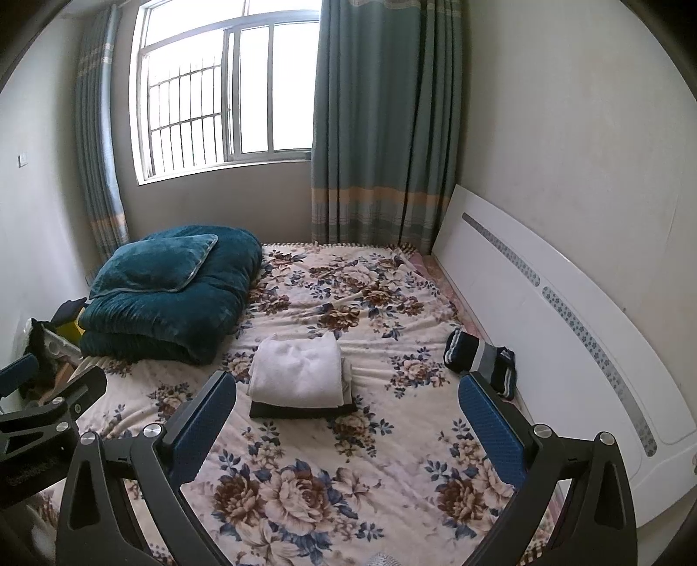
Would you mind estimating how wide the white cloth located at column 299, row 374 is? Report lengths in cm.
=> 24.1 centimetres, roughly.
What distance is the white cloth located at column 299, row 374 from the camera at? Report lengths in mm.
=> Close to 670 millimetres.
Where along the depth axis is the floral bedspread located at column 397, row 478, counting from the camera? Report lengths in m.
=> 0.545 metres from the camera.
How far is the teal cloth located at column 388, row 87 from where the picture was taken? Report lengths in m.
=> Estimated at 1.089 metres.
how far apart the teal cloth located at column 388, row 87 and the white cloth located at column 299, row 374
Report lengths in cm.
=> That's roughly 143.9 centimetres.
